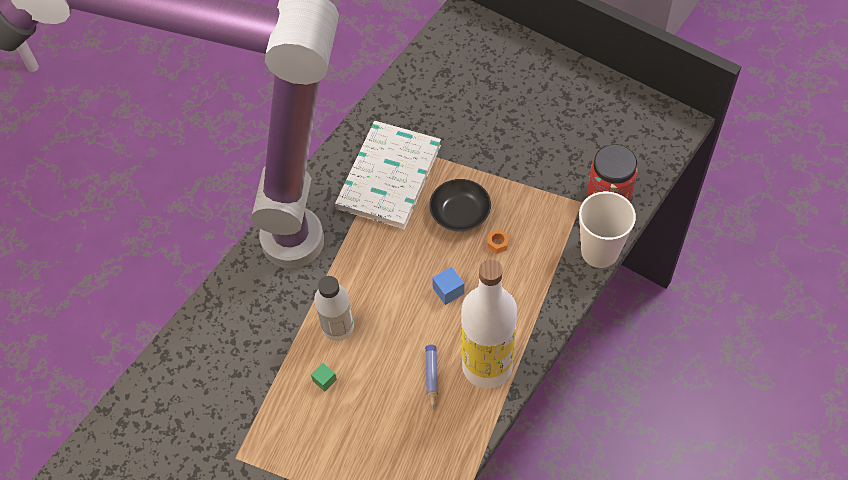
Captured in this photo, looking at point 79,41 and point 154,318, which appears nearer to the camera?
point 154,318

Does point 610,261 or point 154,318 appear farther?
point 154,318

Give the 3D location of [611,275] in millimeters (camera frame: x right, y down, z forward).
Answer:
(297, 56, 1788)

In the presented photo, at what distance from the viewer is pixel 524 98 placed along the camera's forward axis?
6.416 feet

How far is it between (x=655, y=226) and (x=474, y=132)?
54.8 centimetres

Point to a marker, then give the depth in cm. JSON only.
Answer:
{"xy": [431, 373], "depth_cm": 168.3}

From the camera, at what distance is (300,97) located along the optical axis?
1.435m

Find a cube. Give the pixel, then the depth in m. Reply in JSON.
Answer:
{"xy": [448, 285], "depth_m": 1.735}

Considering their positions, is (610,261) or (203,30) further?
(610,261)

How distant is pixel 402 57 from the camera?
79.15 inches

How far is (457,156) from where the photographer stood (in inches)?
74.78

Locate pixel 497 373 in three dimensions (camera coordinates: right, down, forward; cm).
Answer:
(10.7, 19.4, 164.3)

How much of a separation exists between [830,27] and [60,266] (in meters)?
1.930

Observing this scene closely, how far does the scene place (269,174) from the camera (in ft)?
5.299

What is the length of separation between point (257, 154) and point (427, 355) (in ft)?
3.631

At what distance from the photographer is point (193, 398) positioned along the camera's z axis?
5.562 feet

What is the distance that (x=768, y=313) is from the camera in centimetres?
240.9

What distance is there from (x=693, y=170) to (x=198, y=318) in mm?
932

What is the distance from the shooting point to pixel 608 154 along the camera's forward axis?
69.88 inches
